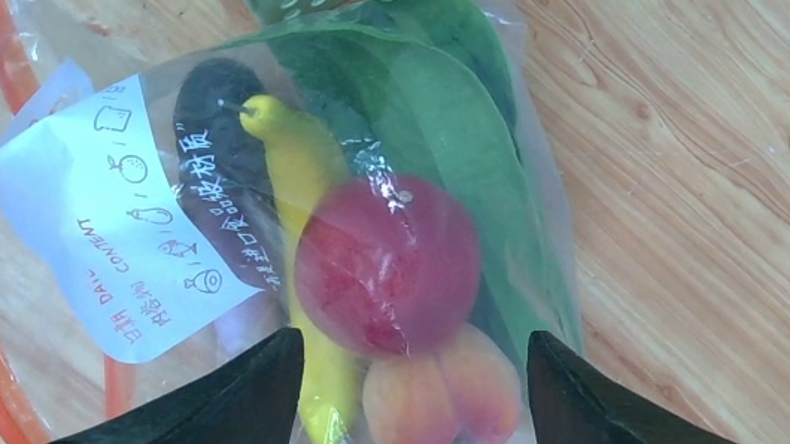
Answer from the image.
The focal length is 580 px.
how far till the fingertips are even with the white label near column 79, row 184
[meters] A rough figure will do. 0.06
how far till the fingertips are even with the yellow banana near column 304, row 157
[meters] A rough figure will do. 0.10
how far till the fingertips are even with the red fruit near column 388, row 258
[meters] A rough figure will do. 0.06
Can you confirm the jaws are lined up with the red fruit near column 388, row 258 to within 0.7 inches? Nope
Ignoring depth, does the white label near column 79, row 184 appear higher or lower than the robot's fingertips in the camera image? Higher
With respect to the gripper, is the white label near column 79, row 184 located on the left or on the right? left
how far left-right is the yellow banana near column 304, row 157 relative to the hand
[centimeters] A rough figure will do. left: 5
